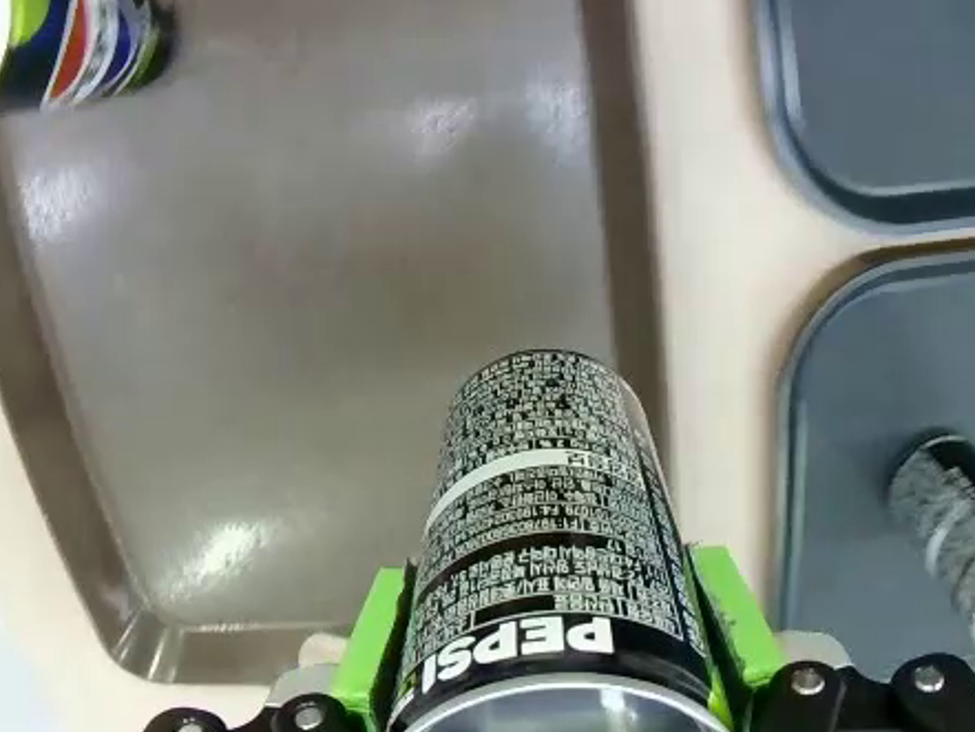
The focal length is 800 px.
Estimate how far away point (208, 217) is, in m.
0.30
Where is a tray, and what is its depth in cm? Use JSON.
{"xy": [242, 268], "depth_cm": 31.1}
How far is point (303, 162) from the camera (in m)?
0.29
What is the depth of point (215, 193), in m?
0.30
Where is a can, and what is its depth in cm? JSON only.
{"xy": [551, 726], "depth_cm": 9.4}
